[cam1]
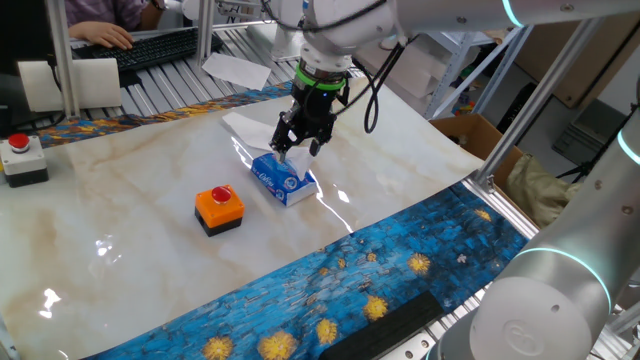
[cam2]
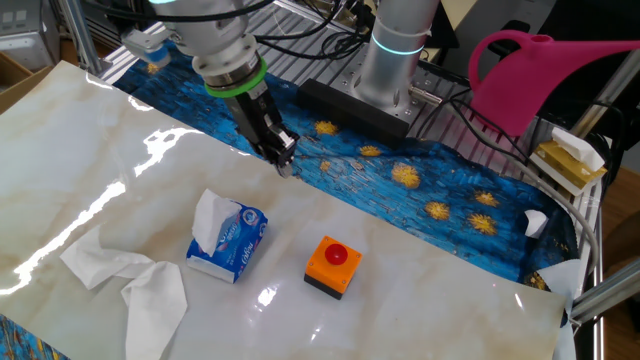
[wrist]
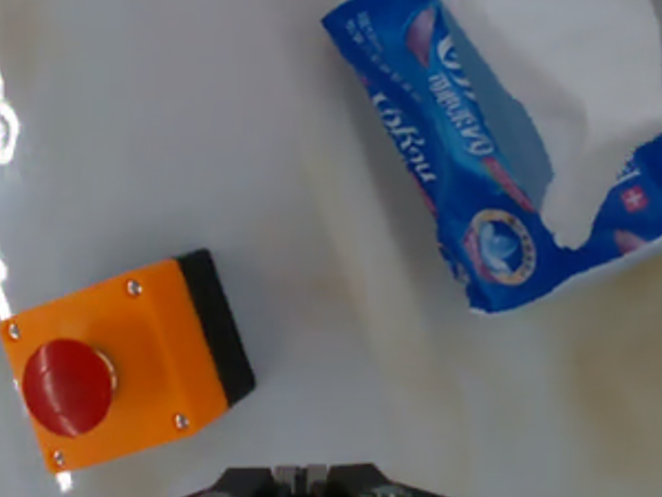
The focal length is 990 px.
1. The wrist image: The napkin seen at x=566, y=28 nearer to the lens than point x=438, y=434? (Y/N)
Y
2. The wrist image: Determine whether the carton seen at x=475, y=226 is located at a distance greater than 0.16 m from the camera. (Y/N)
Y
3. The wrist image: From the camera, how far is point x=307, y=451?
About 0.465 m
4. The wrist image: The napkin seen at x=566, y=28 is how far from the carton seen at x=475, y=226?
About 0.090 m
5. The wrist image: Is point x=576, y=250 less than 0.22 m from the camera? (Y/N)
N
